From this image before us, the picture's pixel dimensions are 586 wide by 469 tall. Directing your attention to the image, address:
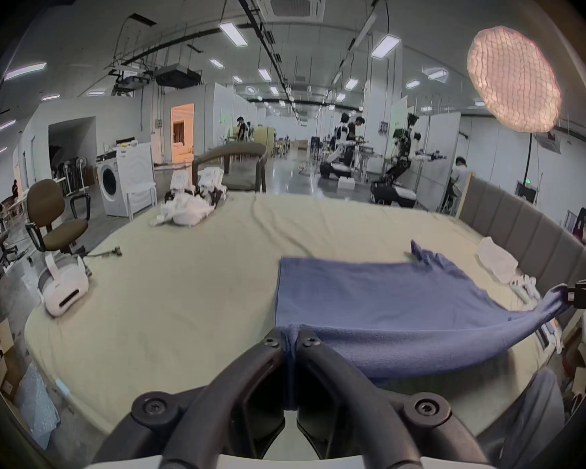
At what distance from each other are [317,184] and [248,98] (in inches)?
230.22

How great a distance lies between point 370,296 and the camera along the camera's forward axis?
414 mm

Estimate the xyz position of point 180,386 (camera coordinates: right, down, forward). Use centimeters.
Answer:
(-17.3, 22.9, 19.7)

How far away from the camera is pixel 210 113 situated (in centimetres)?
553.7

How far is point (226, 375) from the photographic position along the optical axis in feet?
0.194

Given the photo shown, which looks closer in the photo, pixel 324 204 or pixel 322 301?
pixel 322 301

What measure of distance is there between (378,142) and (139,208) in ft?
20.156

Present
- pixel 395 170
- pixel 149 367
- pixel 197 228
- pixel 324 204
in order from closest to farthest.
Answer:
pixel 149 367, pixel 197 228, pixel 324 204, pixel 395 170

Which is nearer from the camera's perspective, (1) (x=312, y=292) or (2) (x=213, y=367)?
(2) (x=213, y=367)

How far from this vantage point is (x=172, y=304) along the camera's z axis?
0.341m

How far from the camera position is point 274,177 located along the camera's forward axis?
4.064 m

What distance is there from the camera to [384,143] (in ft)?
16.744

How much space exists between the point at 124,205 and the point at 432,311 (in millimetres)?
2751

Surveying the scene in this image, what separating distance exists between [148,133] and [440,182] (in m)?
8.529

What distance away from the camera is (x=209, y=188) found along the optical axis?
858 mm

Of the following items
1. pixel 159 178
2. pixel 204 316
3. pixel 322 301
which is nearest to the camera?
pixel 204 316

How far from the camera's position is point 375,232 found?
2.423 feet

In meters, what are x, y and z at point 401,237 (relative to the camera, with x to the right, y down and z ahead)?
(0.451, 0.009, 0.716)

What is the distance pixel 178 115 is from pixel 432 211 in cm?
824.9

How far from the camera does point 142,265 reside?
1.447 feet

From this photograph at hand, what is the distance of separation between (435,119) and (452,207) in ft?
5.685

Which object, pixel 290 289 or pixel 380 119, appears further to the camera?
pixel 380 119

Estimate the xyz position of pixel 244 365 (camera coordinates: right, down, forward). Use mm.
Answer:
(-20, 55, 66)
